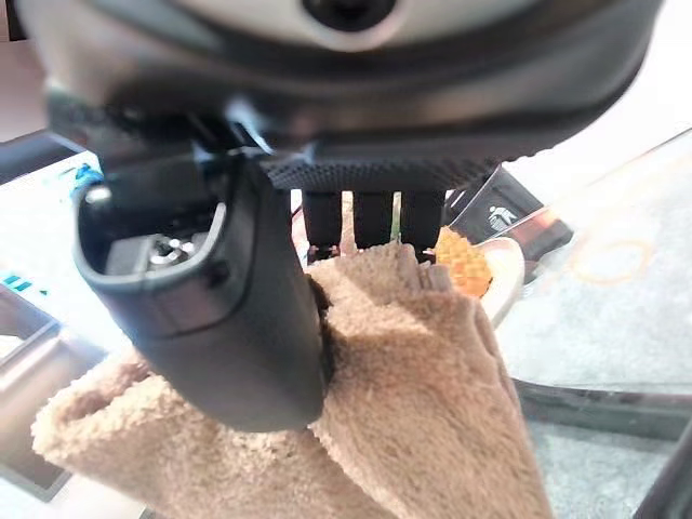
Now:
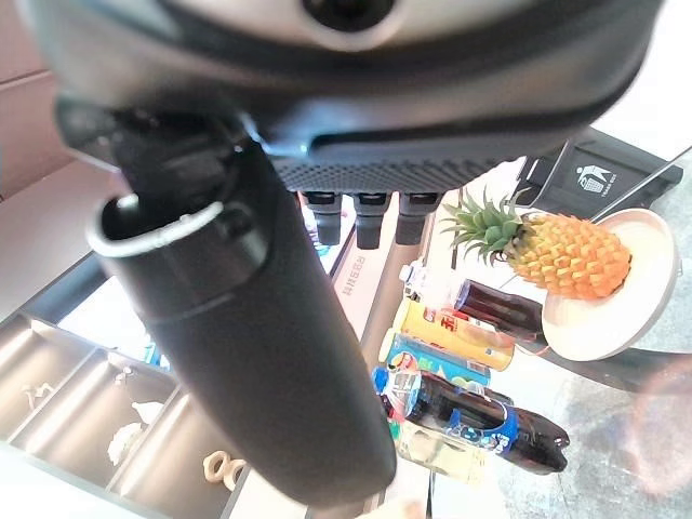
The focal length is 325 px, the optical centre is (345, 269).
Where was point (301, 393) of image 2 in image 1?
moved
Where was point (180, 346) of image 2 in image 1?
on the gripper
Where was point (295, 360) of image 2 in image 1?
moved
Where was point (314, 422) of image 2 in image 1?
moved
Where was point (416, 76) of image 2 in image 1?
on the gripper
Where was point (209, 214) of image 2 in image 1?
moved
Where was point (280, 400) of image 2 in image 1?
moved
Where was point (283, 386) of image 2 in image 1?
moved
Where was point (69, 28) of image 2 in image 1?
on the gripper
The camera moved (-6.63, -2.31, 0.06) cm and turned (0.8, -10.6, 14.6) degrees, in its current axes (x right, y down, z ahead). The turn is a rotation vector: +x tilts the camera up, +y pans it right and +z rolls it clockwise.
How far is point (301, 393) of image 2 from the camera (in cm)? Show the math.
Same point in image 1: it moved, so can't triangulate
Depth by eye ~ 7.8 cm
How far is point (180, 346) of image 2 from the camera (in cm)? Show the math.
Same point in image 1: it moves with the camera, so can't triangulate
Depth by eye ~ 6.7 cm
